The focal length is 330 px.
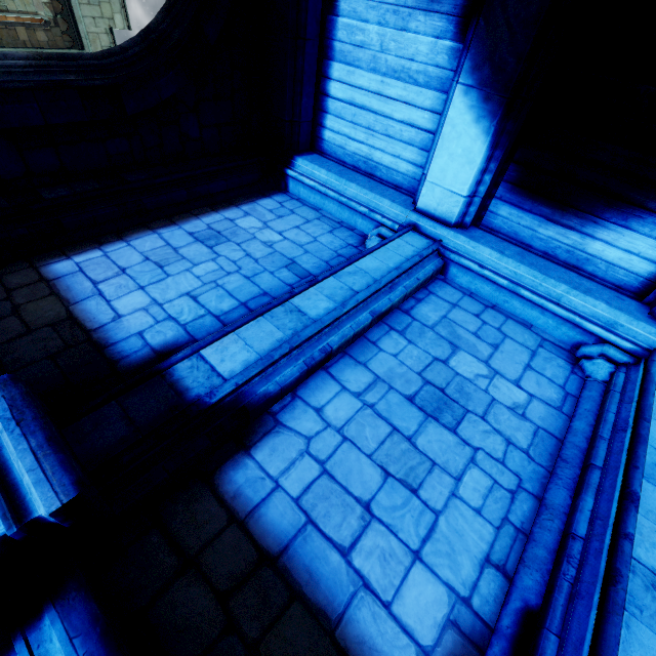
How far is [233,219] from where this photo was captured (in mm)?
4914

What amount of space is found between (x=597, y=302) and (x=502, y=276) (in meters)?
1.01

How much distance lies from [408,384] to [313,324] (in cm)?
110

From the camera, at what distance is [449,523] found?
237 centimetres

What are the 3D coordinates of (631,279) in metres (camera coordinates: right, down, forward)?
(3.56, -0.57, 3.84)

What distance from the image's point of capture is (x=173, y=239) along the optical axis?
14.3ft

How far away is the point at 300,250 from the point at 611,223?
3.70m

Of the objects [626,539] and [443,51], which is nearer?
[626,539]

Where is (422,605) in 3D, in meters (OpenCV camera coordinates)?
(0.58, 1.70, 2.02)

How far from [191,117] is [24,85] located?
2.07m

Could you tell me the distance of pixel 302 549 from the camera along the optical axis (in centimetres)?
214

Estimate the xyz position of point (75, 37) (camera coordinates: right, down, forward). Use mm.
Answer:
(-10514, -12092, 13648)

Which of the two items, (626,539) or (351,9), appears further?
(351,9)

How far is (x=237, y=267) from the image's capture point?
13.5 feet

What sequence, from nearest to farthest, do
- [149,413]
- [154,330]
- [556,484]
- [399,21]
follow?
1. [149,413]
2. [556,484]
3. [154,330]
4. [399,21]

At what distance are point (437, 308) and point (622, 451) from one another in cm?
216

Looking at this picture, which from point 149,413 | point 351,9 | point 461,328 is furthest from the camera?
point 351,9

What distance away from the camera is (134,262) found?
12.9 feet

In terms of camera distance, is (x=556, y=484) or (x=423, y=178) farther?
(x=423, y=178)

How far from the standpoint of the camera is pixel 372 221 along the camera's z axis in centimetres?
497

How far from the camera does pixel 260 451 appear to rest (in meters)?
2.54

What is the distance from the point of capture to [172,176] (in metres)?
4.81

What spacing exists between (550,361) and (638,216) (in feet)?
5.91
